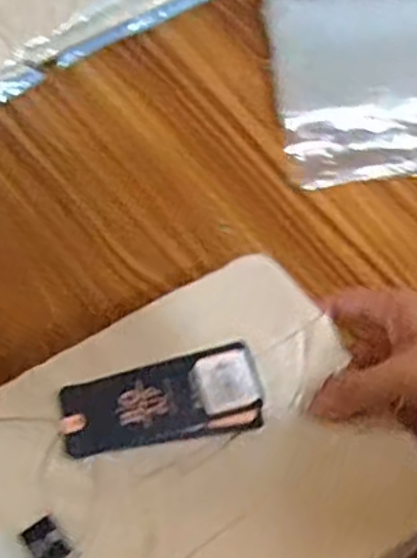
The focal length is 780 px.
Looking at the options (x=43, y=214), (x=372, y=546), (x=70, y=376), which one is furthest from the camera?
(x=43, y=214)

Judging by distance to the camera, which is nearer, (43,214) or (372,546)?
(372,546)

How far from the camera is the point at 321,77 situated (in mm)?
666

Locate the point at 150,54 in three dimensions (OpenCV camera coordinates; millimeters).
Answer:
(-53, -206, 707)

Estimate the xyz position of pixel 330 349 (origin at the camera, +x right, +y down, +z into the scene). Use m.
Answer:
(0.076, 0.043, 0.483)

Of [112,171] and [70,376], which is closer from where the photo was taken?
[70,376]

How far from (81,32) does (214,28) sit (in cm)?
12.7

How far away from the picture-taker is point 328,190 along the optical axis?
64.6cm

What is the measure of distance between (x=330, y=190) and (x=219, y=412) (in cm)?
25.3

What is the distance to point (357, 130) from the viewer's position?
0.651 m

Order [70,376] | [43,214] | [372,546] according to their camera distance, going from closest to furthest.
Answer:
[372,546], [70,376], [43,214]

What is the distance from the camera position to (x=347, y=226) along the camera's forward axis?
0.634 meters

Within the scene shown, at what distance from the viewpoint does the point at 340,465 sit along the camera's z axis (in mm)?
451

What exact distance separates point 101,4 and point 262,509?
0.449 meters

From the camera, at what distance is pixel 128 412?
0.469m

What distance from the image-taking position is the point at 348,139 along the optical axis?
64.9 cm

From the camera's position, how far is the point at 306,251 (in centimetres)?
62.3

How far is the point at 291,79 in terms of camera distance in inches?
26.52

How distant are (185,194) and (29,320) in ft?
0.531

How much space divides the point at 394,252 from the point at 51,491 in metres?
0.324

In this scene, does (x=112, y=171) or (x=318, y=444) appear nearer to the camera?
(x=318, y=444)

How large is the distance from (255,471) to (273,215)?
24.8 centimetres

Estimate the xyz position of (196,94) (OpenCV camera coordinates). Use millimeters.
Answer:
(-11, -165, 689)
